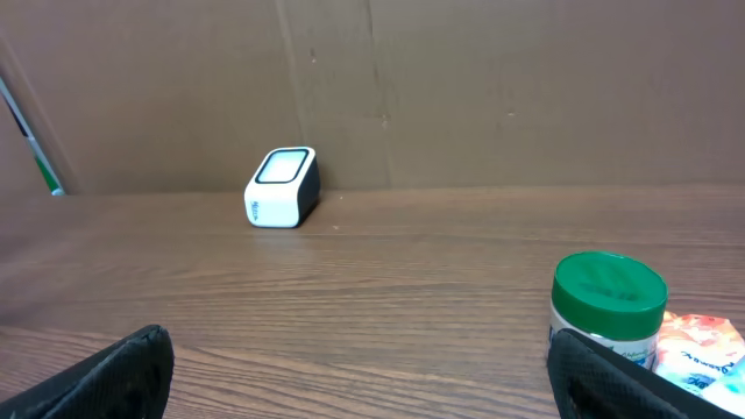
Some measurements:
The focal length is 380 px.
Q: How much is the distance from the scanner at column 283, row 185 to the orange packet at column 699, row 348? Round it.
A: 48 cm.
Q: Which sits further from the lens, the green-lidded jar at column 607, row 305 or the scanner at column 283, row 185?
A: The scanner.
Q: Can you estimate how wide the scanner at column 283, row 185 actually is? Round it.
A: 12 cm.
